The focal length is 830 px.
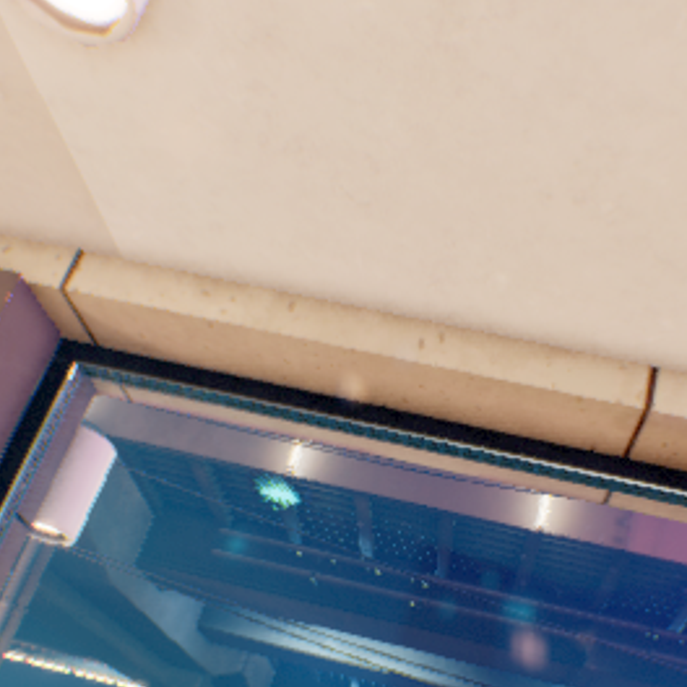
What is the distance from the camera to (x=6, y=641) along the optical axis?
15392 mm

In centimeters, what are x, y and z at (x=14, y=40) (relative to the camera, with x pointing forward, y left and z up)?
(212, 72, 65)

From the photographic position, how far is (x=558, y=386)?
232 centimetres

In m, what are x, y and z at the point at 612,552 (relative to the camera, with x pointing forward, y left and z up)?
(15.78, -5.44, -4.23)

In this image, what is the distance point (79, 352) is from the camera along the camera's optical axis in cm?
287

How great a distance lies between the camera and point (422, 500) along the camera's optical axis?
15881mm

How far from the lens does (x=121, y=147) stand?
230cm

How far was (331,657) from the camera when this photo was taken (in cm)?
2310

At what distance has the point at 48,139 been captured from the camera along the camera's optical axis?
7.77 feet

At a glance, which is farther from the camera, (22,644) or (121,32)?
(22,644)

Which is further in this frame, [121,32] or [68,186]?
[68,186]

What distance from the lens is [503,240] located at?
6.96 ft

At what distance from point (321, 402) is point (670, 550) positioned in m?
14.1

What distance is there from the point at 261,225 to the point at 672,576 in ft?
52.2

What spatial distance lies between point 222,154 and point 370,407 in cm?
88

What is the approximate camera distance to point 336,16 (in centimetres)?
178

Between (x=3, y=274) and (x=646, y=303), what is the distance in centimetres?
186

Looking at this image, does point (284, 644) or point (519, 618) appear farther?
point (284, 644)

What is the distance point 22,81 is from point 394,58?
0.95 m

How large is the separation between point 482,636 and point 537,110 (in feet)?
57.2

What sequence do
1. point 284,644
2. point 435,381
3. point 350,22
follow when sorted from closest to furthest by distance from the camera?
point 350,22, point 435,381, point 284,644

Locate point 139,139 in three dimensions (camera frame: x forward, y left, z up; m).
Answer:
(2.26, 0.49, 0.47)

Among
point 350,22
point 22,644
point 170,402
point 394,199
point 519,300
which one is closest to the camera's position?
point 350,22
